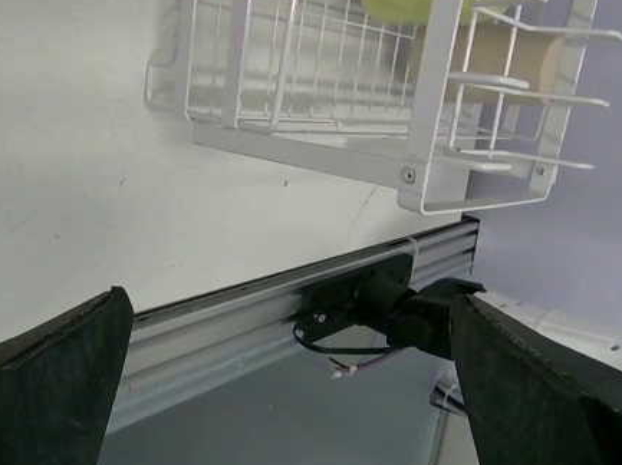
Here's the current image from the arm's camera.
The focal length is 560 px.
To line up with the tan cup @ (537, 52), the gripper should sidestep right.
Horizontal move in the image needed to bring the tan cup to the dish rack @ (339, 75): left.
